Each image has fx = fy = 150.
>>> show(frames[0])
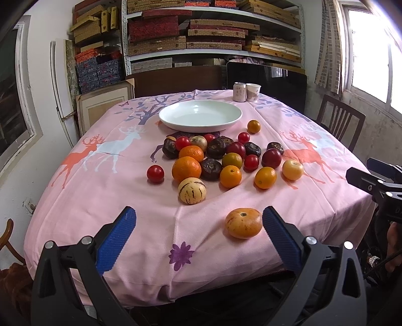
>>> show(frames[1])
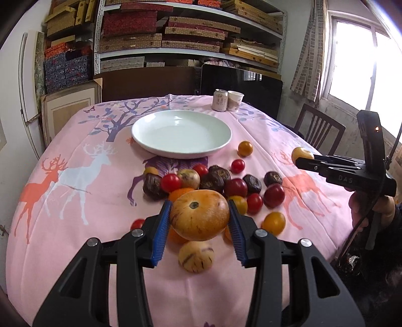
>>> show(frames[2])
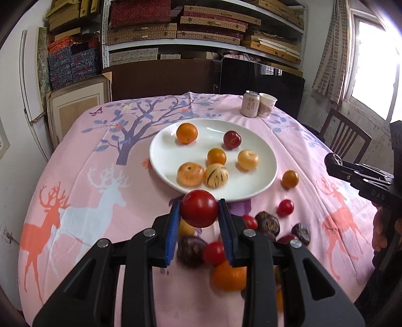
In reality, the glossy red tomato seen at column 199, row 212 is 27 mm wide.
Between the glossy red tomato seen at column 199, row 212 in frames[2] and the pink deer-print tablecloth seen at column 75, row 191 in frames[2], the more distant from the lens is the pink deer-print tablecloth.
